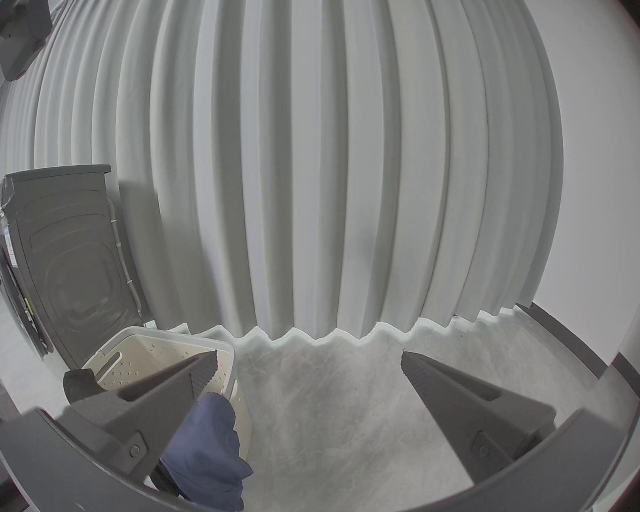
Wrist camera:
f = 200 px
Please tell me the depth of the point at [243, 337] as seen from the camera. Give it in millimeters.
880 millimeters
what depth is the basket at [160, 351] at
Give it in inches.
16.7 inches
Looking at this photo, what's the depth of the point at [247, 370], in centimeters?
70.9 centimeters
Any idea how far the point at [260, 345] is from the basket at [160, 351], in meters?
0.482 meters
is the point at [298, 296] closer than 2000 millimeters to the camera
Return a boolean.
true
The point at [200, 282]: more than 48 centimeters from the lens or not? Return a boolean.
true
